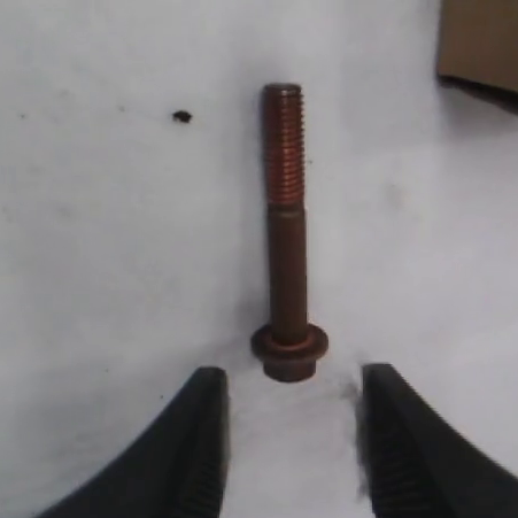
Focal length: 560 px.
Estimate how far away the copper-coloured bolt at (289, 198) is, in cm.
14.0
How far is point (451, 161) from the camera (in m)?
0.163
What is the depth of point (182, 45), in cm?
11.9
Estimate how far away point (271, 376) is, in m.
0.149
